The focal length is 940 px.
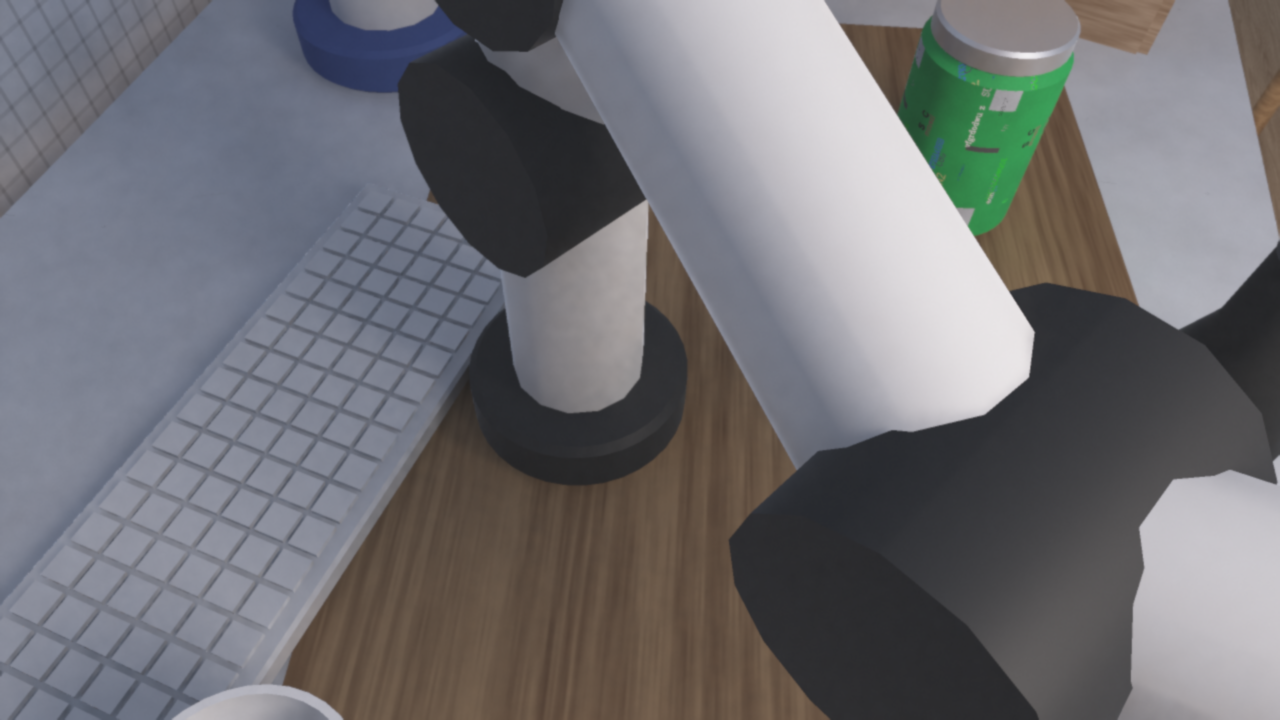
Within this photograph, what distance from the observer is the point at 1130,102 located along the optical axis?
690 millimetres

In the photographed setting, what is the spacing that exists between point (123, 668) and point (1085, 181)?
2.064 ft

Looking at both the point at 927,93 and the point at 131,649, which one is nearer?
the point at 131,649

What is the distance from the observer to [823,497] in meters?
0.196

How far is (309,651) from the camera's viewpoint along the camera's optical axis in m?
0.430

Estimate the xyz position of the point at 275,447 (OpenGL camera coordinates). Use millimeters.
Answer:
(-185, -44, -476)

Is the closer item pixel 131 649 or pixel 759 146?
pixel 759 146

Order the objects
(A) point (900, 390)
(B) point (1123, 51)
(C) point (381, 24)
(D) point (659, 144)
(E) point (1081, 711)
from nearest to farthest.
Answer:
(E) point (1081, 711) → (A) point (900, 390) → (D) point (659, 144) → (C) point (381, 24) → (B) point (1123, 51)

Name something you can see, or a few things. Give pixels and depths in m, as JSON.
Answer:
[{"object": "jar", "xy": [986, 96], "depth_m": 0.509}]

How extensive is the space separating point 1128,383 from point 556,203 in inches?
7.49

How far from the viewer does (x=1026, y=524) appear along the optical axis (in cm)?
18.3

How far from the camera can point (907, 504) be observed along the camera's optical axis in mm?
187

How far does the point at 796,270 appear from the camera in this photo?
21.5 centimetres

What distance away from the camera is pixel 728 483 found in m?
0.488

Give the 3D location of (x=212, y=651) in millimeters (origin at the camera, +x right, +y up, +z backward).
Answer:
(-188, -128, -412)

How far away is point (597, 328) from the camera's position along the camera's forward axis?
0.420m

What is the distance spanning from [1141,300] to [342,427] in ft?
1.553

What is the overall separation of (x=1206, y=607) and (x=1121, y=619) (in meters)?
0.016
